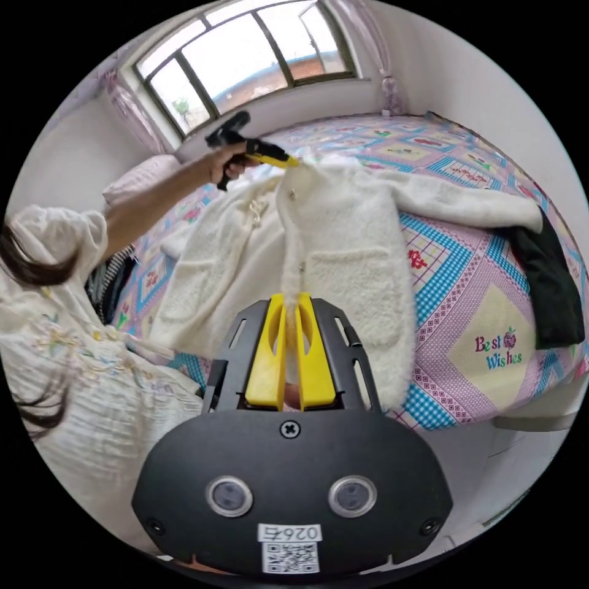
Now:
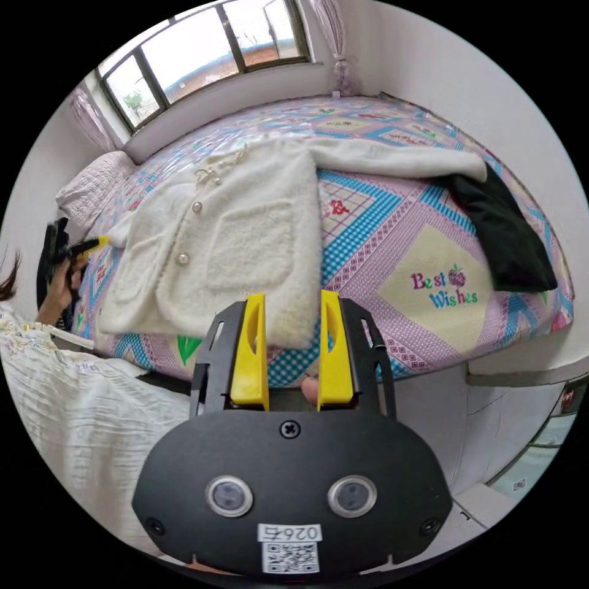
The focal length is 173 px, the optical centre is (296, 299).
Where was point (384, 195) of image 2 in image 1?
[457, 248]
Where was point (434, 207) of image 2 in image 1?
[498, 263]
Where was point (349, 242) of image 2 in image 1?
[427, 301]
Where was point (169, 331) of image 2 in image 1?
hidden
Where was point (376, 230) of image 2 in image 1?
[451, 289]
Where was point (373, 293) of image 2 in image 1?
[443, 356]
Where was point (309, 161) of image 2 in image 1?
[391, 202]
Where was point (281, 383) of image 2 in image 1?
hidden
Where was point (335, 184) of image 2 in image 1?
[411, 231]
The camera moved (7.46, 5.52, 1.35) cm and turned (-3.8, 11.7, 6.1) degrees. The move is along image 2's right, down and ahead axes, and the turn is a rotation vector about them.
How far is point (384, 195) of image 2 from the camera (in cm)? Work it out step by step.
Same point in image 1: (457, 248)
Lens distortion: too large to triangulate
Estimated depth ≈ 28.0 cm
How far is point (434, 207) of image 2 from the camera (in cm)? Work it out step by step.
Same point in image 1: (498, 263)
Lens distortion: too large to triangulate
Estimated depth ≈ 25.4 cm
